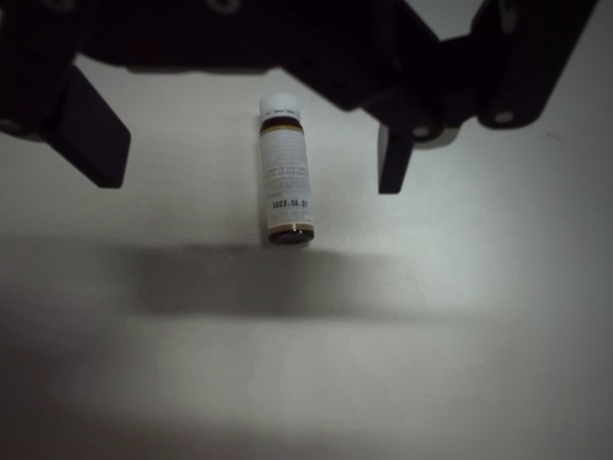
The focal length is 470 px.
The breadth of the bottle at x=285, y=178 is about 0.024 meters.
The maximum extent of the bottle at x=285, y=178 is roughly 0.085 meters.
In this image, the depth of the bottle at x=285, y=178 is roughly 0.249 meters.
